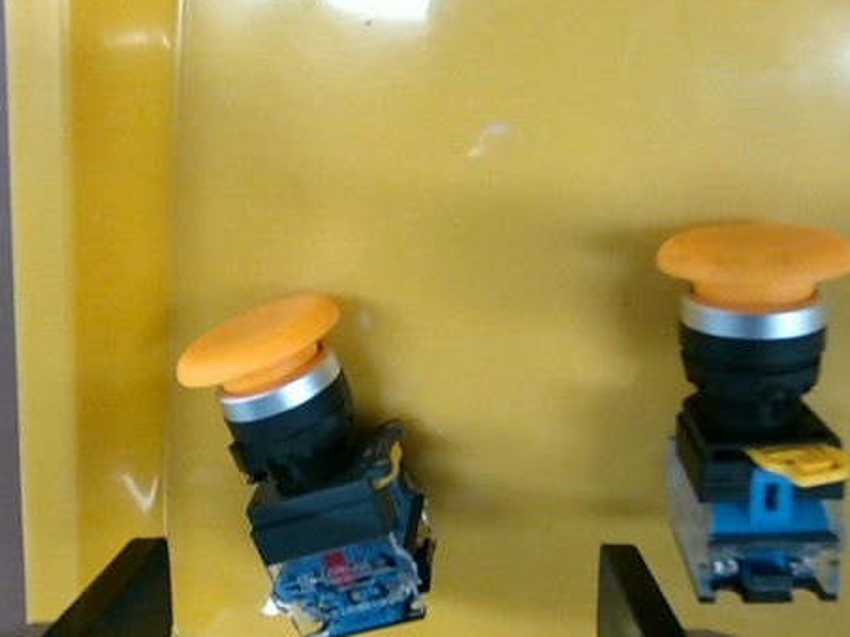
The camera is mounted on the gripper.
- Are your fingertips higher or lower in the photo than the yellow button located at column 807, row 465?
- The fingertips are lower in the photo.
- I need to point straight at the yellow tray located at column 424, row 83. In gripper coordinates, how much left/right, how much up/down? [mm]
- You'd move 7 mm to the right and 107 mm up.
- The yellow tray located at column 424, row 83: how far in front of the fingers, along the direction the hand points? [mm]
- The yellow tray located at column 424, row 83: 18 mm.
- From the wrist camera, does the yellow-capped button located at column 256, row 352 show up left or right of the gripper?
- left
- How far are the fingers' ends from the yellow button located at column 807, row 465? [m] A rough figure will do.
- 0.09 m away.
